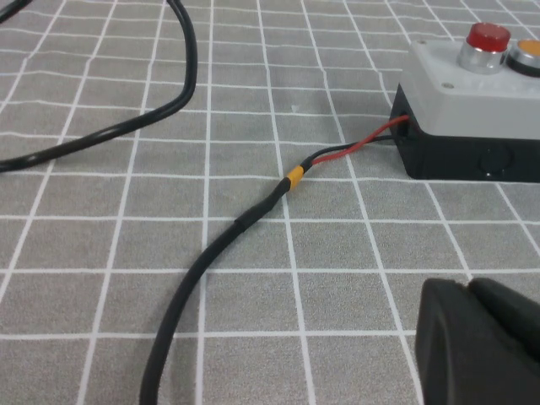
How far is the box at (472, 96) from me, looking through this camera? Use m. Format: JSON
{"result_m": 0.299}
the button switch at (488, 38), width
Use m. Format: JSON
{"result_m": 0.025}
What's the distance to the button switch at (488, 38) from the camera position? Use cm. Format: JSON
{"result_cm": 30.5}
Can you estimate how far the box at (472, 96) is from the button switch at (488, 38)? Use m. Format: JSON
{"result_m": 0.038}
